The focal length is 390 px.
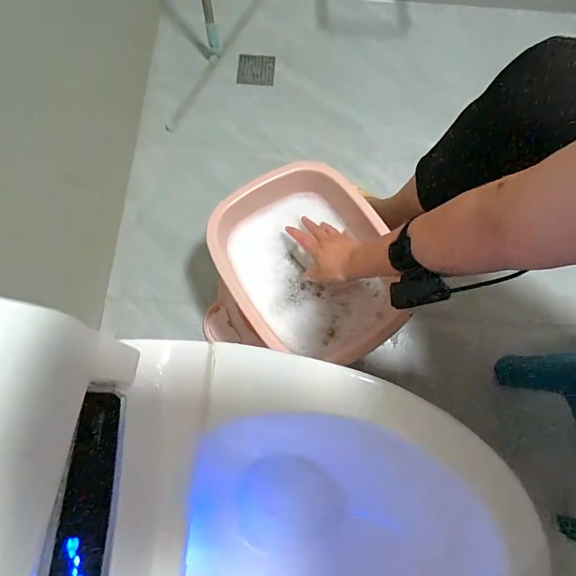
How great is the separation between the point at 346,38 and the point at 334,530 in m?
1.14

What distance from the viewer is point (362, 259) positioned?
0.58 metres

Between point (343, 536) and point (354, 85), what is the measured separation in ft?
3.30

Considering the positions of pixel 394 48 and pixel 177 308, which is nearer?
pixel 177 308

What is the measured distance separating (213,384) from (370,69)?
0.95 metres

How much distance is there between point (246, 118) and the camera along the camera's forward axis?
101.9 centimetres

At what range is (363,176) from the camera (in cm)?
98.2

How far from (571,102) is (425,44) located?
693 millimetres

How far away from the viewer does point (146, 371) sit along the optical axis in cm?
39.7

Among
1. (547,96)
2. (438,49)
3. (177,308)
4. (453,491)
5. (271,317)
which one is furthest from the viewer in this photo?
(438,49)

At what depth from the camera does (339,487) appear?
0.57 metres

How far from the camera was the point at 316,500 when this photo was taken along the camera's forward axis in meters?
0.56

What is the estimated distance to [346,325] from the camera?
70.7 cm

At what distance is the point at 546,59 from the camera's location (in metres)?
0.44

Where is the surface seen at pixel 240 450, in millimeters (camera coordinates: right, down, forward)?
(-71, 243, 581)

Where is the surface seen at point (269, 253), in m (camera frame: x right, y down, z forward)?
(-0.034, -0.066, 0.737)

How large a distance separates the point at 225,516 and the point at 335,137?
0.87 metres

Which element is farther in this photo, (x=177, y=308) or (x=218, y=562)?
(x=177, y=308)

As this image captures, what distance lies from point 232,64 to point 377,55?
38.8 cm

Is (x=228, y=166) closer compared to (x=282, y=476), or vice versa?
(x=282, y=476)

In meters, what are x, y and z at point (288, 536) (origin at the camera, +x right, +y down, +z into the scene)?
(0.000, 0.343, 0.536)

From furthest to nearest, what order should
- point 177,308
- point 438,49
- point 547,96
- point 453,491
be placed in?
point 438,49 > point 177,308 > point 453,491 > point 547,96

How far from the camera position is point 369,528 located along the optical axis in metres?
0.54
